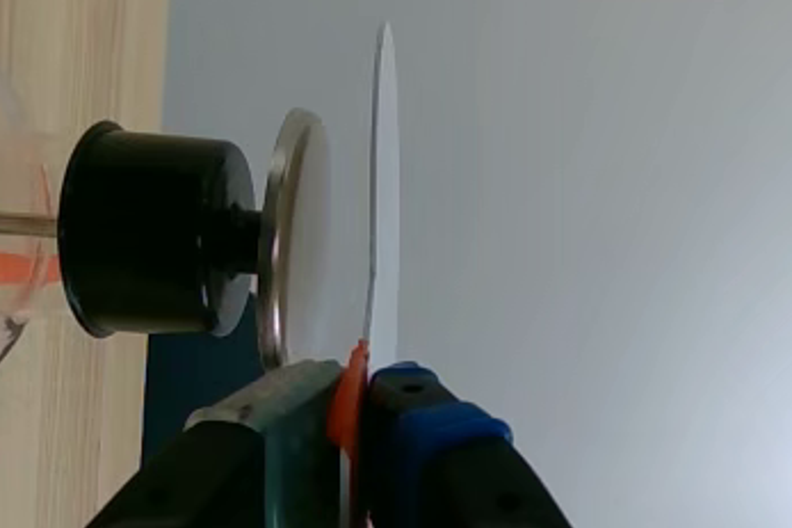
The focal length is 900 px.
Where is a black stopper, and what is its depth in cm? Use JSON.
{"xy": [154, 222], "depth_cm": 14.7}
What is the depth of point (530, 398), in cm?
169.7
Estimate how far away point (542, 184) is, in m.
1.270
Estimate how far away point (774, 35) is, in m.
1.059
